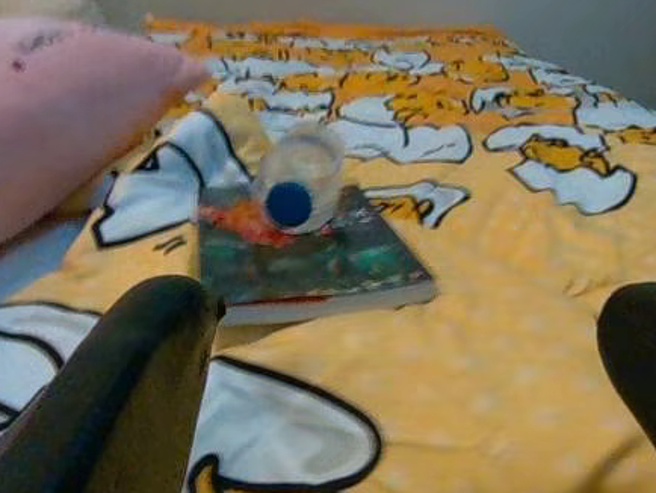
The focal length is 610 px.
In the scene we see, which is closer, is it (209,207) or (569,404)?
(569,404)

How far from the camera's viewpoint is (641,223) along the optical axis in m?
0.51

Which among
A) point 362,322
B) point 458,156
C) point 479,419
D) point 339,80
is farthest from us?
point 339,80

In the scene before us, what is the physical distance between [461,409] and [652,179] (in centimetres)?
40.6

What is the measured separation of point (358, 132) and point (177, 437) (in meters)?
0.69

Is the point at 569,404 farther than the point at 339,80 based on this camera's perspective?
No

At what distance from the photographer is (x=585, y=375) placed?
32.1cm

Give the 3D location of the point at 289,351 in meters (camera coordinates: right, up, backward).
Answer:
(-0.021, -0.059, -0.345)

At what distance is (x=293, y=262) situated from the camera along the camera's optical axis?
0.41 meters

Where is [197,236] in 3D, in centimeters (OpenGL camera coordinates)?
(-9.4, 0.7, -45.1)

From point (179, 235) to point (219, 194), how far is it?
2.85 inches

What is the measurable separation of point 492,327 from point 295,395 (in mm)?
120

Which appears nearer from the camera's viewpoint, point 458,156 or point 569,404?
point 569,404

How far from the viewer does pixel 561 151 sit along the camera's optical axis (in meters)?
0.66

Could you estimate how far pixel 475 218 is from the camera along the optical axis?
20.38 inches

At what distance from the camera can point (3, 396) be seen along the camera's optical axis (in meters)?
0.34

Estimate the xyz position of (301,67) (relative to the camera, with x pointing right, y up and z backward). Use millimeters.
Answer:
(-45, 307, -1066)

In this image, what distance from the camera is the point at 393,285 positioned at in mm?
377

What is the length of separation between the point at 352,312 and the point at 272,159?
144mm

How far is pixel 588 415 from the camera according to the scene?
301 millimetres

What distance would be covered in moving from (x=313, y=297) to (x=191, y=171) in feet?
0.69

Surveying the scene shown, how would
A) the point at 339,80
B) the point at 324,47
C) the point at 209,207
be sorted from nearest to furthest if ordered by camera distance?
1. the point at 209,207
2. the point at 339,80
3. the point at 324,47

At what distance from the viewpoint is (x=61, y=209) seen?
0.52 meters
